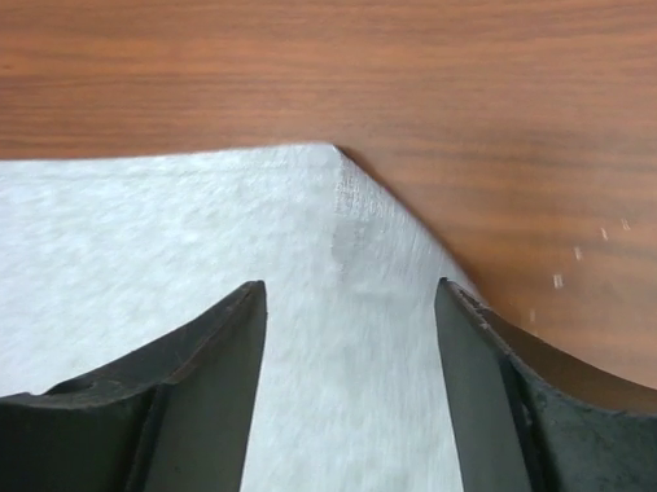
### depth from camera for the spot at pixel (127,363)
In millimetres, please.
Approximately 89 millimetres.

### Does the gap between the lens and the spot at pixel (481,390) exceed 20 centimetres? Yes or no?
No.

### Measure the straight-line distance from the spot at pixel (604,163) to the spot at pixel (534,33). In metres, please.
Approximately 0.063 metres.

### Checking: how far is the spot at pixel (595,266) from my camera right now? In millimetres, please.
Approximately 207 millimetres.

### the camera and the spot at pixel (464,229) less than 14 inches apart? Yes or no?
Yes.

